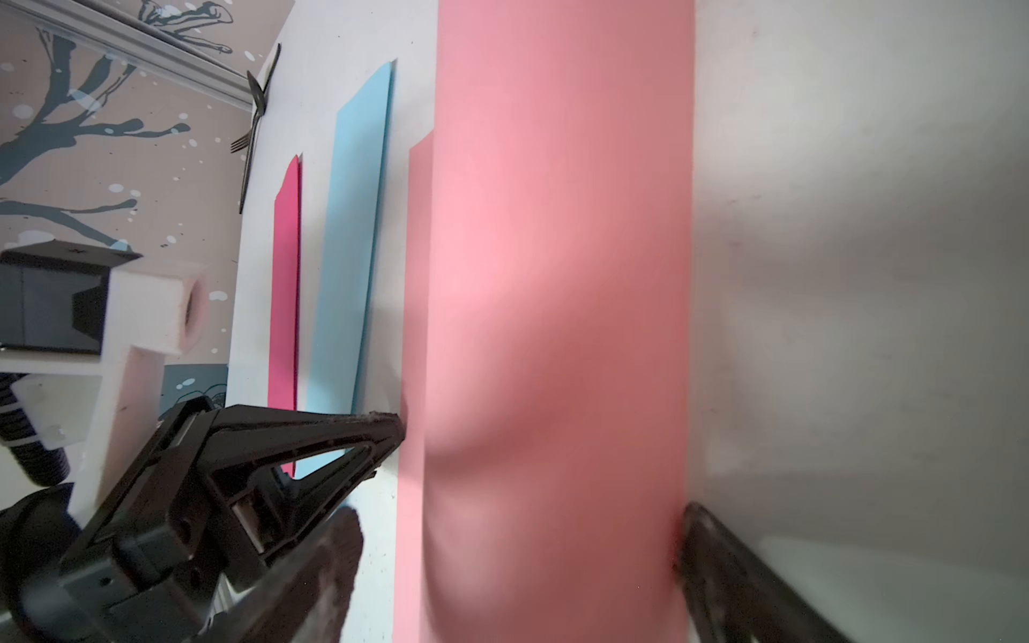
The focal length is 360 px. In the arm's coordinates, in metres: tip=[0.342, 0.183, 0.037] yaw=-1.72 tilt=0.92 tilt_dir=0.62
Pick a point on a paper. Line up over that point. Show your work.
Paper: pixel (552, 97)
Where the gripper would land: (596, 498)
Offset right in the picture ≈ 0.023 m, ignoring height (the point only appears left of the landing spot because of the viewpoint)
Offset up in the picture ≈ 0.091 m
Picture right, in the arm's axes = (cos(yaw), sin(yaw)) = (cos(-1.72), sin(-1.72)) = (-0.149, -0.989)
Picture up, in the arm's axes = (-sin(yaw), cos(yaw)) = (0.989, -0.149)
Move = offset right × picture right + offset up × picture up = 0.023 × (-0.149, -0.989) + 0.091 × (0.989, -0.149) = (0.087, -0.036) m
Target = tip + move = (0.342, 0.183) + (0.087, -0.036) = (0.429, 0.147) m
Length of the move = √(0.087² + (-0.036)²) = 0.094 m
Already lined up (within 0.02 m)? 0.094 ≥ 0.02, so no
